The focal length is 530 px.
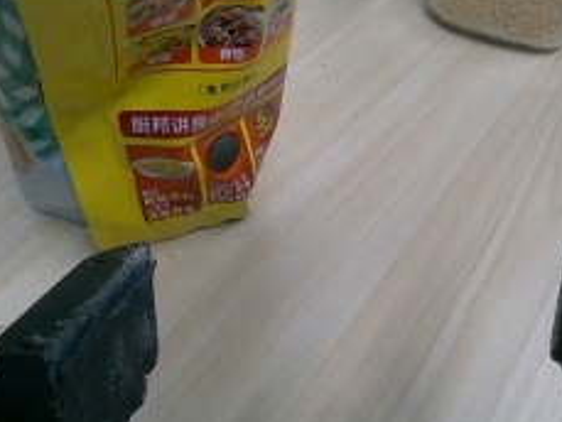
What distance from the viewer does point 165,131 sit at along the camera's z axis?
0.13 metres

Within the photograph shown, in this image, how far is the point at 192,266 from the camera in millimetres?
158

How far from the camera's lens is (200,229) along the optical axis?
0.17 metres

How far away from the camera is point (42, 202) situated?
15.5 cm

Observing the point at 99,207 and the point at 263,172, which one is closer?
the point at 99,207

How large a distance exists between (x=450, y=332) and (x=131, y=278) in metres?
0.10

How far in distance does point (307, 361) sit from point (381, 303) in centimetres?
3.0

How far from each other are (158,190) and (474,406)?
102 millimetres

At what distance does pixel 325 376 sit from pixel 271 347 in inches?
0.66

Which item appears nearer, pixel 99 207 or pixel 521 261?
pixel 99 207

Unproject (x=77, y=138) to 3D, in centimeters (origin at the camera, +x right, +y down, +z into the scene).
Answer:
(-4.6, -1.6, 12.3)

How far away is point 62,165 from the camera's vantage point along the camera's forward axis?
0.13 m

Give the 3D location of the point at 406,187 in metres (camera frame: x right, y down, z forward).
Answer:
(0.044, -0.008, 0.185)

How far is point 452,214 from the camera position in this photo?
7.06 inches

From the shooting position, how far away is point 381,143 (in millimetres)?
198

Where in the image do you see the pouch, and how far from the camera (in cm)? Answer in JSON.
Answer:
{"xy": [158, 82], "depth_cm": 12.0}

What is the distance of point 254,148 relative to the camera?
0.15 m

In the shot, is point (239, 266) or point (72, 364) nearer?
point (72, 364)
